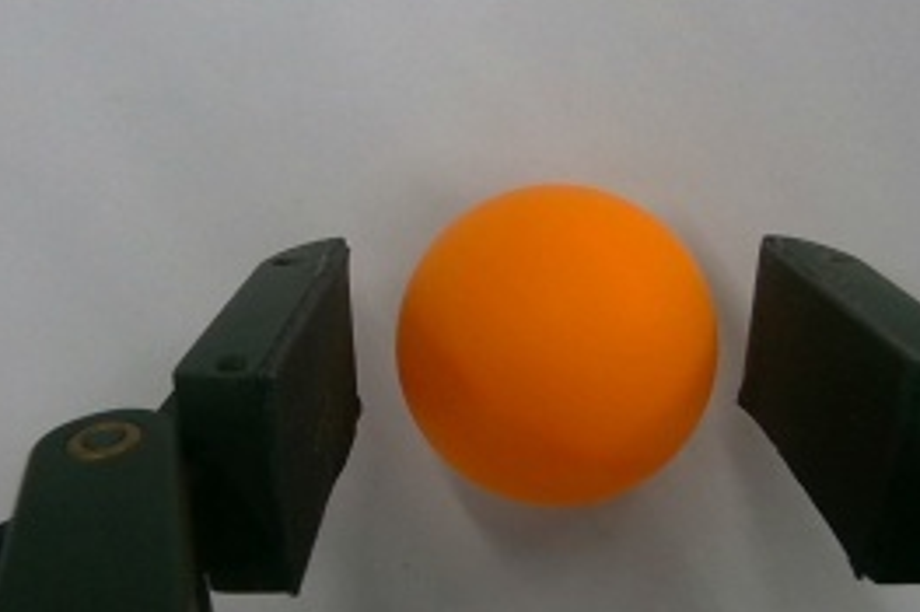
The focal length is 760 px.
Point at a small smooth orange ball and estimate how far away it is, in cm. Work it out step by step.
Pixel: (557, 319)
Opposite edges: (397, 346), (715, 346)
Size in pixels = 715 - 397 = 318 px
True size ≈ 3.6 cm
Distance from the camera = focal length * true size / size in pixels = 760 * 3.6 / 318 = 8.6 cm
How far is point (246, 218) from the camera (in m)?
0.12
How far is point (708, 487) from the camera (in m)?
0.12
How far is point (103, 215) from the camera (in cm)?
11.9
